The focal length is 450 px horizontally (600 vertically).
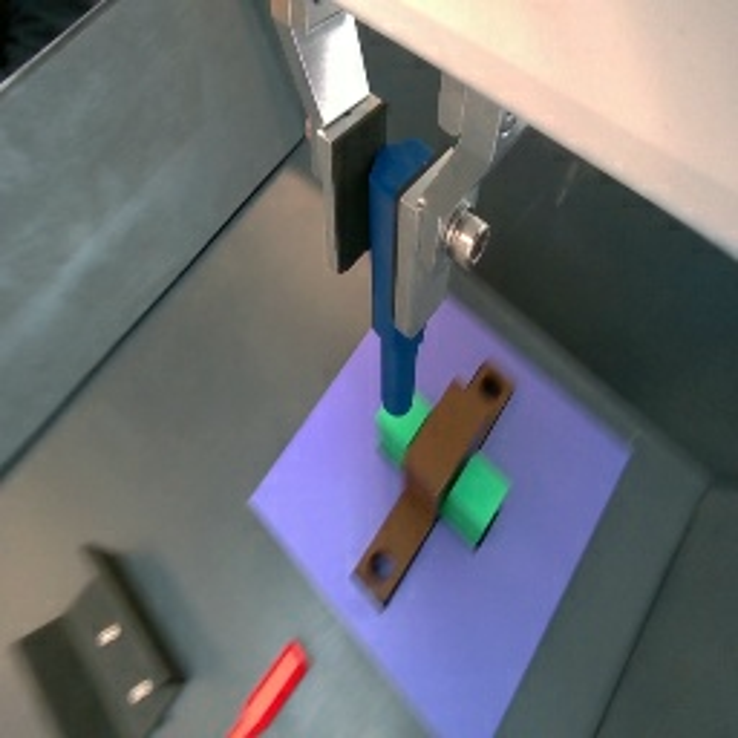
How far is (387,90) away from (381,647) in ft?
1.302

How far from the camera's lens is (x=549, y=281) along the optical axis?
44.0 centimetres

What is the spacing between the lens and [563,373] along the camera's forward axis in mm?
458

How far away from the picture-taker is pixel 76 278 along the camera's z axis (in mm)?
485

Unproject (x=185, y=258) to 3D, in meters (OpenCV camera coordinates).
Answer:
(-0.209, -0.099, 0.534)

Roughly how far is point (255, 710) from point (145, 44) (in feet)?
1.716

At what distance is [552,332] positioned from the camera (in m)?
0.463

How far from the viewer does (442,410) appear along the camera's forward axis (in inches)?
12.38

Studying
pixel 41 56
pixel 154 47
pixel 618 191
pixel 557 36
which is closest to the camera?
pixel 557 36

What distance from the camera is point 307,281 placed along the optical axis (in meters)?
0.519

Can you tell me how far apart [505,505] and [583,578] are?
0.325ft

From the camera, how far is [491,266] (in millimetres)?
481

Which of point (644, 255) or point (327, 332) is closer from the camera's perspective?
point (644, 255)

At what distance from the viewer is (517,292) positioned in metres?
0.472

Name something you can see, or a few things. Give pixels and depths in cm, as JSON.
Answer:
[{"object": "green block", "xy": [477, 508], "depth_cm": 31.6}, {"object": "purple board", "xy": [549, 534], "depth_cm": 35.7}]

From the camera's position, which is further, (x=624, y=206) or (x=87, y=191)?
(x=87, y=191)

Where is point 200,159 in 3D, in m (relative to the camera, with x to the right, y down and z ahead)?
(-0.191, -0.186, 0.533)

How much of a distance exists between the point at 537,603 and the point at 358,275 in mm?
309
